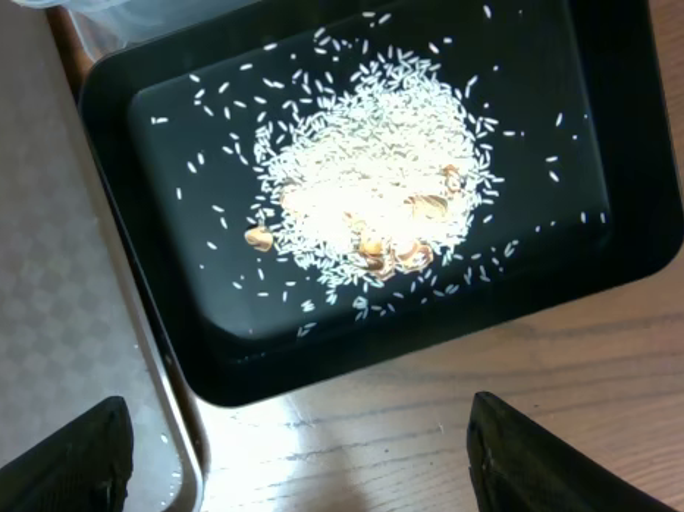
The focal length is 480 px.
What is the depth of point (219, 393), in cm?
26.5
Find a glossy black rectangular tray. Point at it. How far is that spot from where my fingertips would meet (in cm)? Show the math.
Where the fingertips would meet: at (289, 436), depth ≈ 9.5 cm
Glossy black rectangular tray: at (618, 250), depth ≈ 27.7 cm
Forward = object depth - fingertip depth = 27.7 - 9.5 = 18.2 cm
Right of the fingertips ≈ 19.3 cm
Down from the fingertips ≈ -4.2 cm
Straight-line distance = √(forward² + right² + down²) = √(18.2² + 19.3² + (-4.2)²) = 26.9 cm
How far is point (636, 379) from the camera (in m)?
0.302
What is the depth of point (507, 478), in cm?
7.9
